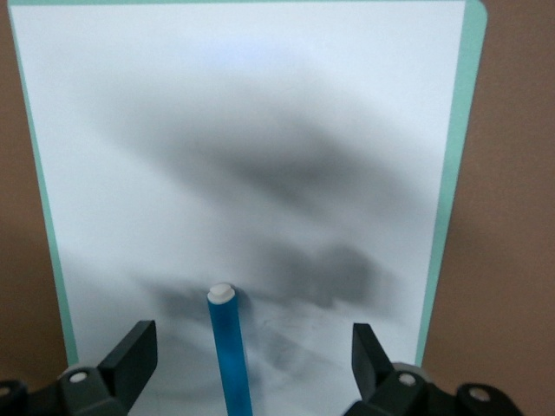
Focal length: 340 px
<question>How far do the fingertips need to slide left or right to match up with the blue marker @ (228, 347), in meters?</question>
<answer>Left 0.018 meters</answer>
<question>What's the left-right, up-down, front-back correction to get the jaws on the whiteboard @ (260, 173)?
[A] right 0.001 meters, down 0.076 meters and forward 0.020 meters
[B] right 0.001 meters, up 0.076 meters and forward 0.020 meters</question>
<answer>B</answer>
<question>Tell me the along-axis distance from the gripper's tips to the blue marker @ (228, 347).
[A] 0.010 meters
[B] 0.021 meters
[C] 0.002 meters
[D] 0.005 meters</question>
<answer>B</answer>
